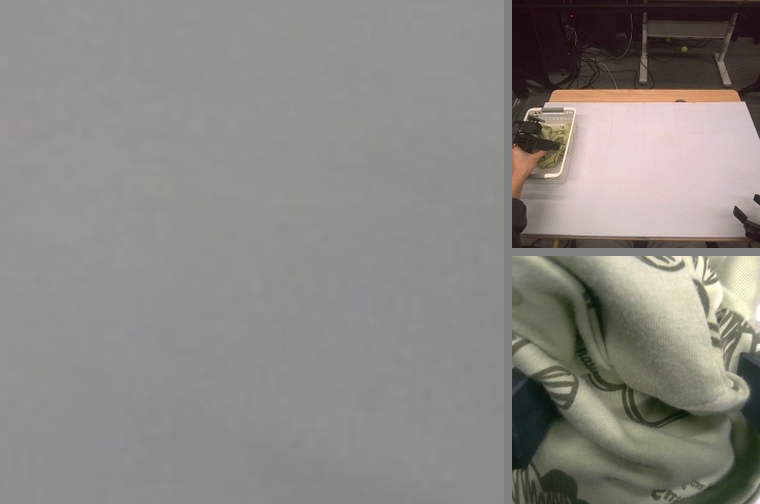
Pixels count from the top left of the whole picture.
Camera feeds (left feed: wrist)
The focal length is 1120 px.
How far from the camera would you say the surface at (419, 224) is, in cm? Its depth is about 22.1 cm.
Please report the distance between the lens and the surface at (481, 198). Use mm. Around 227 mm.
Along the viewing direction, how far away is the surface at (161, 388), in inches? Somewhere near 7.4 in.
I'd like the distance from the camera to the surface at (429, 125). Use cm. Around 24.8 cm.
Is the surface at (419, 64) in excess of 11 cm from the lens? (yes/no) Yes.
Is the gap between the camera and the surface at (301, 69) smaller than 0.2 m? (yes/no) No.
